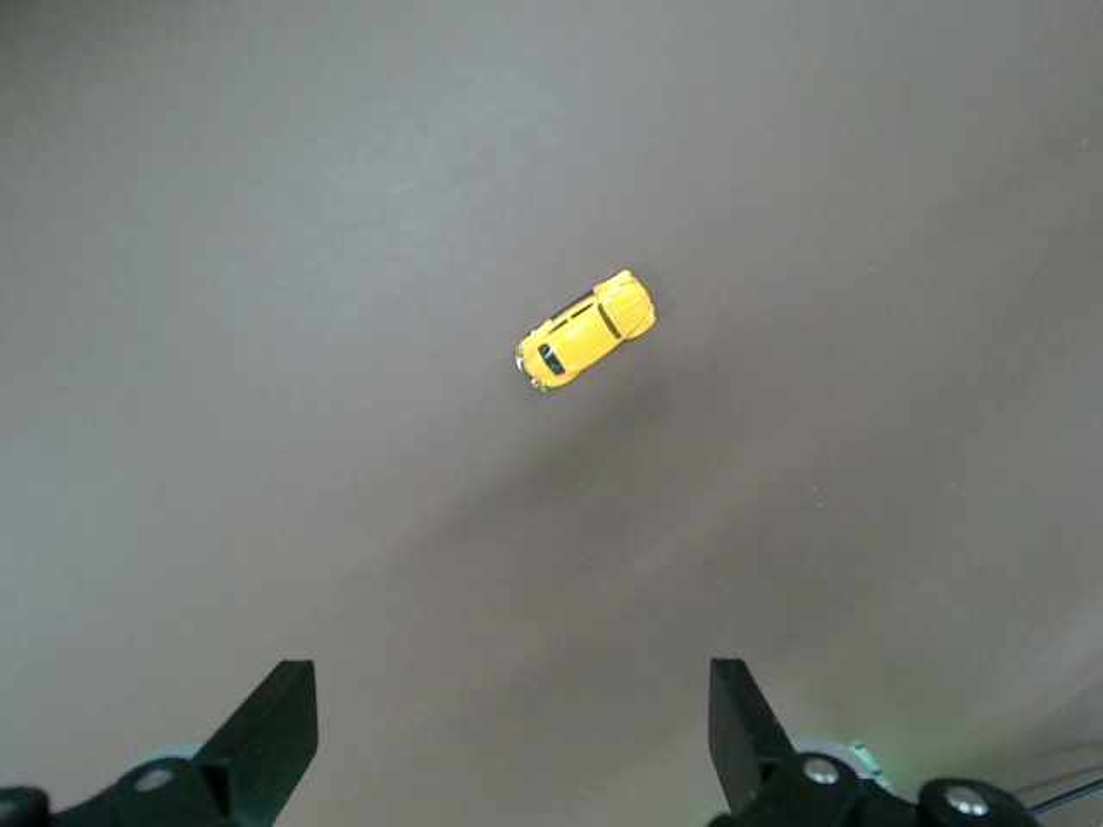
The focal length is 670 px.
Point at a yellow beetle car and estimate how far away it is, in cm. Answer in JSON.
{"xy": [614, 314], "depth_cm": 48.6}
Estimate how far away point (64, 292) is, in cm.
46.5
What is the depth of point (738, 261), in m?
0.510
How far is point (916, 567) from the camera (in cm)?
58.5
